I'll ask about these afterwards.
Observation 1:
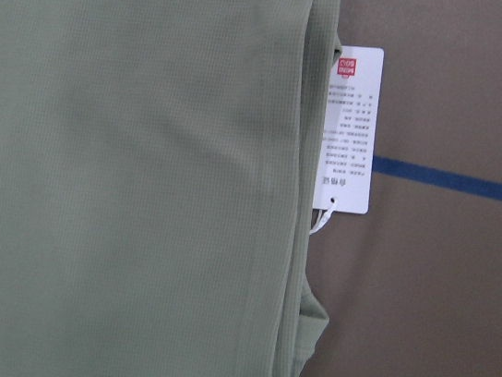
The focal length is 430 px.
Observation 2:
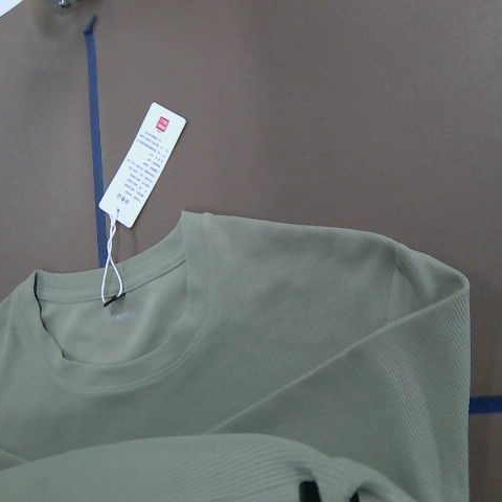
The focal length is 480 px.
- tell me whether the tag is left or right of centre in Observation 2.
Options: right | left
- left
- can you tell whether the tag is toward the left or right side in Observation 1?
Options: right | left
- right
